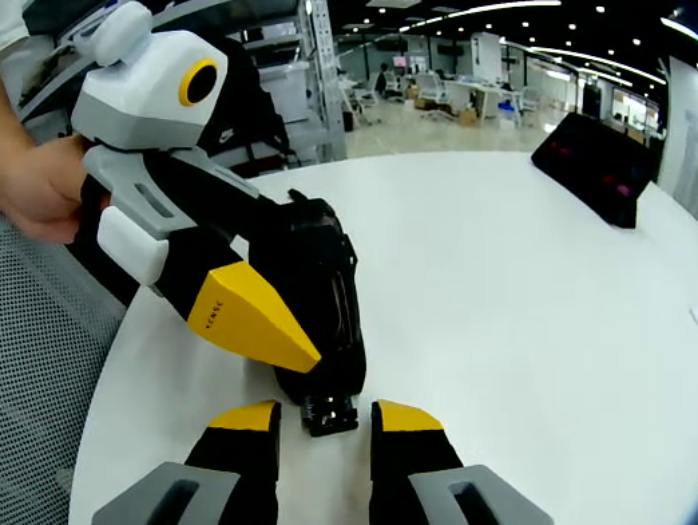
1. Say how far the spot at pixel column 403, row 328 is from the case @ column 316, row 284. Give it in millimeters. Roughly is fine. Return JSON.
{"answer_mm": 86}
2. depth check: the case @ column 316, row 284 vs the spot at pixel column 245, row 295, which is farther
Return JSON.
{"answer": "case @ column 316, row 284"}
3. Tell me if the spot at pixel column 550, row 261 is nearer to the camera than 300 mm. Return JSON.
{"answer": true}
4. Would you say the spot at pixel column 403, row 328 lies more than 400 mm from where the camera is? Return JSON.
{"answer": false}
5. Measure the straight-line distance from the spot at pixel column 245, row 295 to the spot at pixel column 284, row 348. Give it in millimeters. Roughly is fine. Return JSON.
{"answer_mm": 25}
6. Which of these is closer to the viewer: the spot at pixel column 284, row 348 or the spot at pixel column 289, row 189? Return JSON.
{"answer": "spot at pixel column 284, row 348"}
